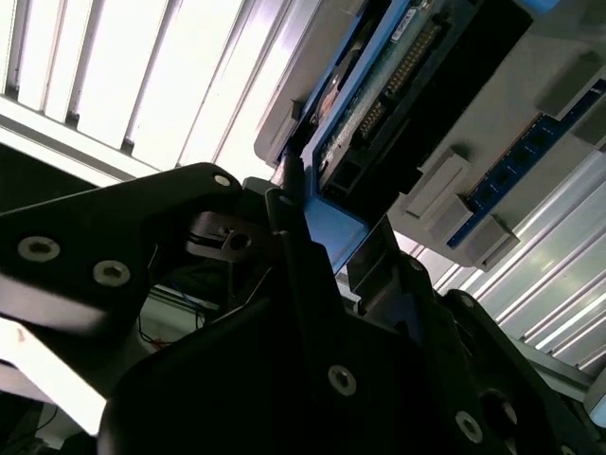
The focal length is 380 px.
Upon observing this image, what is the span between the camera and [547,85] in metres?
0.237

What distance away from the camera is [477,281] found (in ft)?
1.075

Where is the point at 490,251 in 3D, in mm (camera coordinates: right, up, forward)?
(140, -20, 276)

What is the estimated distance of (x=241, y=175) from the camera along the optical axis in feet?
0.923

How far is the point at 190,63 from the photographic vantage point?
24.1cm

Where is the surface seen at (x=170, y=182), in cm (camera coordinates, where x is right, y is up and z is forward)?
(-3.4, 1.1, 9.6)

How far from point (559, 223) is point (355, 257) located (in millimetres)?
243

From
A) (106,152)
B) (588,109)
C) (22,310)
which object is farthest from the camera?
(106,152)

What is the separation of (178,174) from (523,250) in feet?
0.997

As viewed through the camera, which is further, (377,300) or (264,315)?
(377,300)

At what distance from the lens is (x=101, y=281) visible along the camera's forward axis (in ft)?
0.207

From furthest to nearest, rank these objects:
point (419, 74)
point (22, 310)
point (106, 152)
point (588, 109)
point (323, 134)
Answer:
point (106, 152) → point (588, 109) → point (323, 134) → point (419, 74) → point (22, 310)

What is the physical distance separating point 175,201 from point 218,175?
0.021m

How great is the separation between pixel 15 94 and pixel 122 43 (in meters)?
0.089

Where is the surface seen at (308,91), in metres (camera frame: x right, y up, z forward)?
(0.004, 0.086, 0.241)

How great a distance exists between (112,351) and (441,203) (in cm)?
25.5

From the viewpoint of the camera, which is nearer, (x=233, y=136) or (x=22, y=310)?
(x=22, y=310)

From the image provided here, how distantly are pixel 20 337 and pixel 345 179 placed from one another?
86 millimetres

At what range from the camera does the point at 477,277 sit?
32.5 cm

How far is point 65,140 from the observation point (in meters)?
0.269

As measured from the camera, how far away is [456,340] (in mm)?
88

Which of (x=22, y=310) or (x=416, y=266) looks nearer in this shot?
(x=22, y=310)

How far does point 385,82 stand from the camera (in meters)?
0.103
